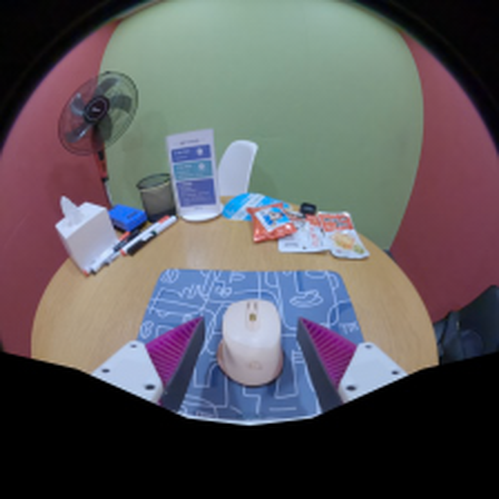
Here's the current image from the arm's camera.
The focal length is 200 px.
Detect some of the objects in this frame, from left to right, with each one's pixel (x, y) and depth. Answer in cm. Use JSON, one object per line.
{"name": "blue whiteboard eraser", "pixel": [121, 217], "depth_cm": 37.7}
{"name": "black mesh pen holder", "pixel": [157, 194], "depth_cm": 40.1}
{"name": "marker pen", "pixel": [163, 223], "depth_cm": 40.3}
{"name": "blue patterned mat", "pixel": [179, 297], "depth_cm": 26.5}
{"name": "white sign stand", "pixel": [192, 157], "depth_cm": 35.7}
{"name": "white chair", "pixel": [235, 165], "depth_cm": 83.0}
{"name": "blue packet", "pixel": [237, 210], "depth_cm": 46.7}
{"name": "white computer mouse", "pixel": [250, 348], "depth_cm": 17.3}
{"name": "orange snack packet", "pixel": [270, 221], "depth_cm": 38.7}

